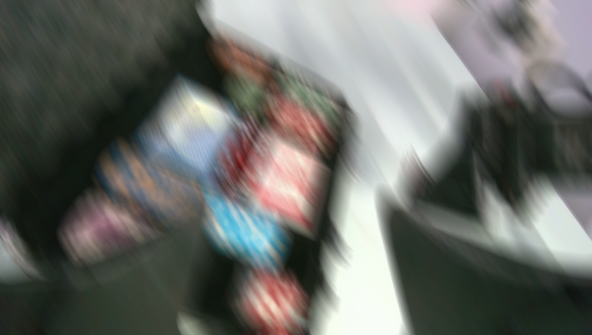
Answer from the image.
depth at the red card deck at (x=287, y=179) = 29.6 cm
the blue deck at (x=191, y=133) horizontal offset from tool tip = left by 9.3 cm
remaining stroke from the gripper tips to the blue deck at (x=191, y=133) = 11.4 cm
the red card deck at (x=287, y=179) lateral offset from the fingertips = left by 0.7 cm
